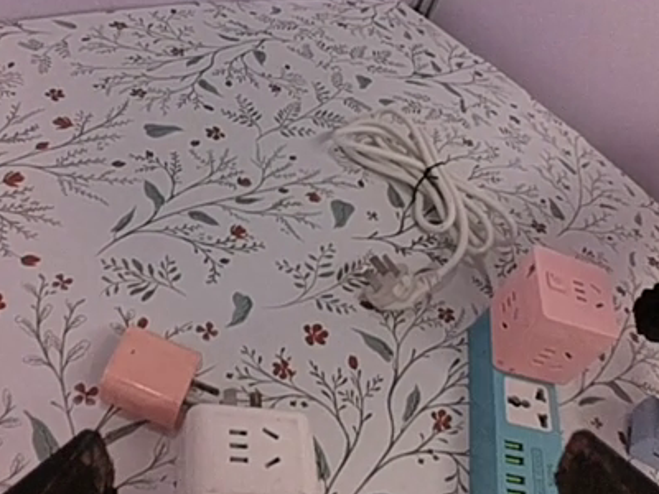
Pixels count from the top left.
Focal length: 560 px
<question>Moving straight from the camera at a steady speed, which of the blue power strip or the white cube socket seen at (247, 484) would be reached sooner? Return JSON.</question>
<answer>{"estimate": "the white cube socket"}</answer>
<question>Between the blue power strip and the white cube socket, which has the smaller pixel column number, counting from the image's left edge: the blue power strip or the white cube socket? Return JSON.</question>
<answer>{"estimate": "the white cube socket"}</answer>
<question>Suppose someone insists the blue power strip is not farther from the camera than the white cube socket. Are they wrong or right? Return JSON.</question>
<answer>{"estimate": "wrong"}</answer>
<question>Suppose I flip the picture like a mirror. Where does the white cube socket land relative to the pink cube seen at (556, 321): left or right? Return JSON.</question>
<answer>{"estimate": "right"}</answer>
